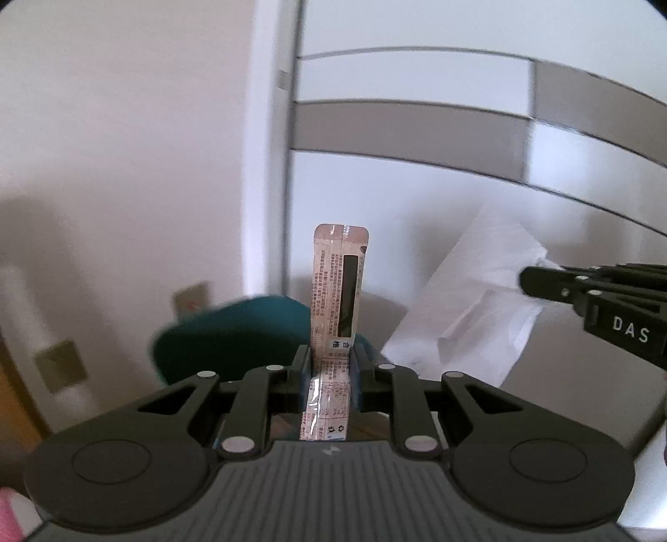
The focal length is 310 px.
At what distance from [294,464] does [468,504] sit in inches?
1.42

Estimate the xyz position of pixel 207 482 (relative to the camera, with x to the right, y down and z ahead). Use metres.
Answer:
(-0.025, 0.040, 0.048)

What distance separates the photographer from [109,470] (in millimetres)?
43

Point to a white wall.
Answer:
(125, 146)

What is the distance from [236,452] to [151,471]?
2.0cm

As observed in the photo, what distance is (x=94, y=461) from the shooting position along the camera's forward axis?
43mm

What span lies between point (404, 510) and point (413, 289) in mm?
573

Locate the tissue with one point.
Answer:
(471, 309)

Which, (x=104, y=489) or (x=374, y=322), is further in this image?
(x=374, y=322)

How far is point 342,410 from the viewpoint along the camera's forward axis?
0.128 m

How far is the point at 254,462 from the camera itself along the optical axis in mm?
56

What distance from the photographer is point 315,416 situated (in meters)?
0.128

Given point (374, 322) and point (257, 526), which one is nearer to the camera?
point (257, 526)

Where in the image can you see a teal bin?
[234,334]

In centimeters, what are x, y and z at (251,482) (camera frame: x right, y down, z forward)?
(-1.6, 4.0, 5.0)

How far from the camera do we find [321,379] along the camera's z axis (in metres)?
0.127

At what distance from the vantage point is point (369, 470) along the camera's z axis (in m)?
0.055

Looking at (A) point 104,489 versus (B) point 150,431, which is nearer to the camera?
(A) point 104,489

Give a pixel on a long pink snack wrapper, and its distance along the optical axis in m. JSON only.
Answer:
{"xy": [340, 288], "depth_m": 0.119}

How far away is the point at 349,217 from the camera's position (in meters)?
0.623

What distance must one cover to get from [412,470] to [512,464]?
0.072ft
